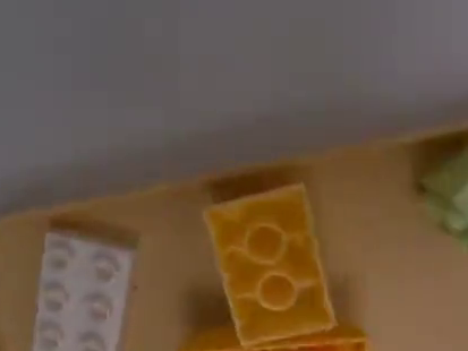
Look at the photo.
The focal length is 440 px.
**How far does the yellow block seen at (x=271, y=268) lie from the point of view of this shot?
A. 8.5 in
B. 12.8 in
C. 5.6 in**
C

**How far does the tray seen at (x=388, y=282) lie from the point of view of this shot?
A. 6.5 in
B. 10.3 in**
A

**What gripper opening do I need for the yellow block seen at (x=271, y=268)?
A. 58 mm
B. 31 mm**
B

